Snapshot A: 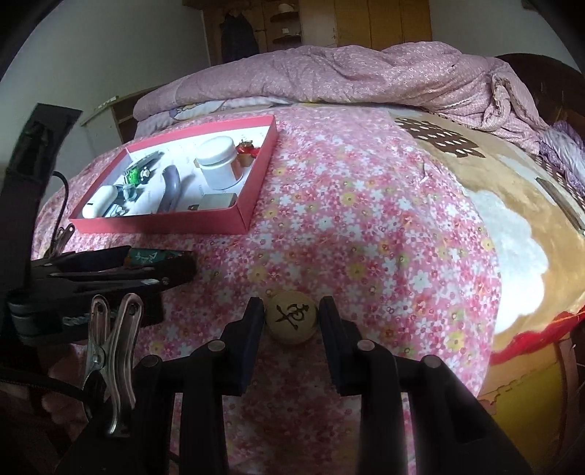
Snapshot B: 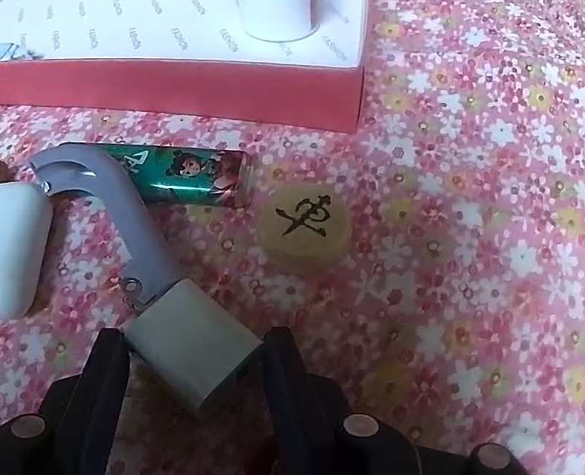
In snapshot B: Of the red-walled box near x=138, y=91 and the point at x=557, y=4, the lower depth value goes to the red-walled box near x=138, y=91.
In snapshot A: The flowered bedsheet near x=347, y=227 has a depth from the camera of 7 inches.
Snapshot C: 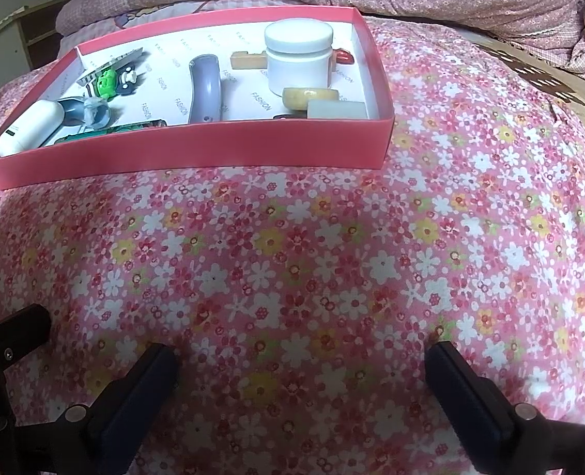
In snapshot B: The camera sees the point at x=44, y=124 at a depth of 7 inches.
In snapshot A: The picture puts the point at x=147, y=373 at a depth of 2 inches.
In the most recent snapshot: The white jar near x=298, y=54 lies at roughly 6 inches from the camera.
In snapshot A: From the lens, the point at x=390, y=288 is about 6 inches away.
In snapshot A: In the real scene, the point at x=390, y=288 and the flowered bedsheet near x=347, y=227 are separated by 2 inches, point to point.
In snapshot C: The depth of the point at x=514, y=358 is 4 inches.
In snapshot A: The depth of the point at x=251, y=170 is 7 inches.
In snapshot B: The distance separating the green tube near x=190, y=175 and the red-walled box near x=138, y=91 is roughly 2 inches.
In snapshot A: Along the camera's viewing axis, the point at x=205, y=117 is 20 inches out.
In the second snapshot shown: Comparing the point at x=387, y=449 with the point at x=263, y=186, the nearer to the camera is the point at x=387, y=449.
